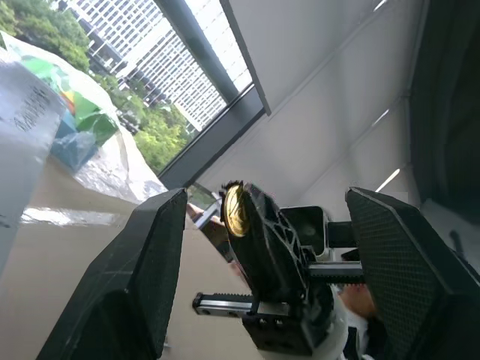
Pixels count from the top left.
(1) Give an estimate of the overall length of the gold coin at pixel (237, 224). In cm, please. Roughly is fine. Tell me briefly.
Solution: I'd guess 2 centimeters.
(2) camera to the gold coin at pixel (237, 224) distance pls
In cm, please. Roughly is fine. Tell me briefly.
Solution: That's 13 centimeters.
